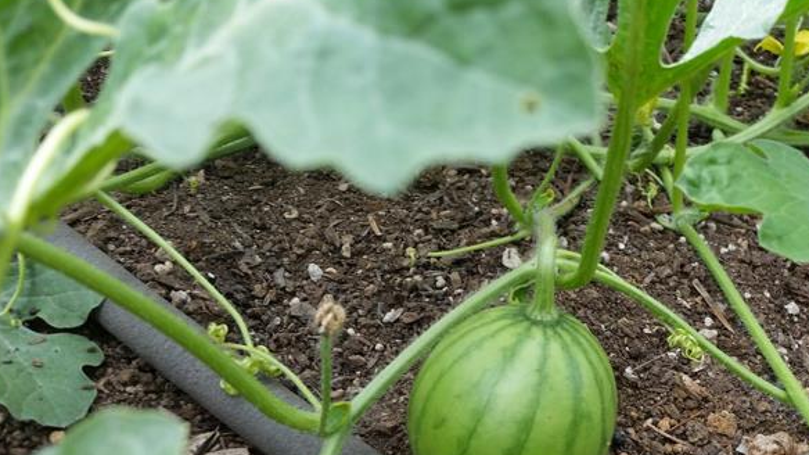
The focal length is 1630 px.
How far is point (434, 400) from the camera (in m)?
0.578
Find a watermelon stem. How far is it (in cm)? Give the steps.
Location: (545, 268)
Edges: (543, 319), (546, 208)
Apparent span = √((546 − 543)² + (319 − 208)²) = 111 px
True span ≈ 4.0 cm
Depth = focal length × true span / apparent span = 1630 × 4.0 / 111 = 58.7 cm
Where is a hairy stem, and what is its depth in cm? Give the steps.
Location: (169, 329)
Edges: (22, 235), (316, 426)
Apparent span = √((316 − 22)² + (426 − 235)²) = 351 px
True span ≈ 10.2 cm
Depth = focal length × true span / apparent span = 1630 × 10.2 / 351 = 47.4 cm
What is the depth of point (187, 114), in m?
0.355
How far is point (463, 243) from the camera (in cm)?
74.8
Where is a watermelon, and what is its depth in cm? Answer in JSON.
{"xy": [513, 412], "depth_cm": 56.7}
